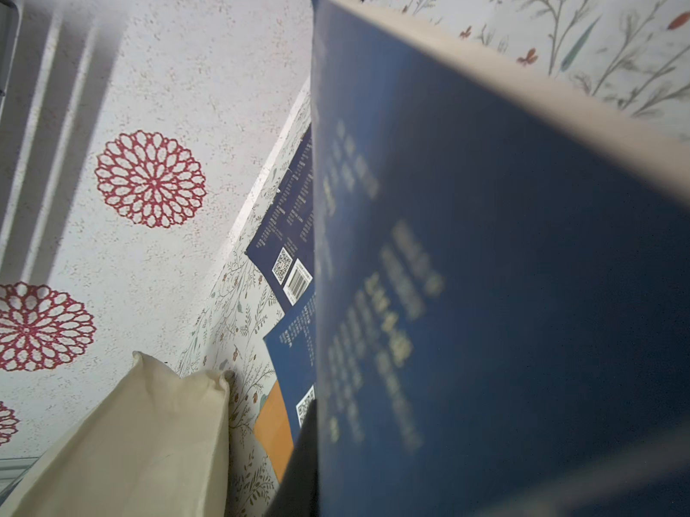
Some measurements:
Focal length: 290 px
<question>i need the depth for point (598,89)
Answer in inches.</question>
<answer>6 in.</answer>
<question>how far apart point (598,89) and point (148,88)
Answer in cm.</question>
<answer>57 cm.</answer>
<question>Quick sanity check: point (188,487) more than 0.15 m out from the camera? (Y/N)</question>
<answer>Y.</answer>
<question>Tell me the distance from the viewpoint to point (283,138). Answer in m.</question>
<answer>0.55 m.</answer>
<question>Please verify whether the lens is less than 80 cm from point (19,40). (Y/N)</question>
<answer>Y.</answer>
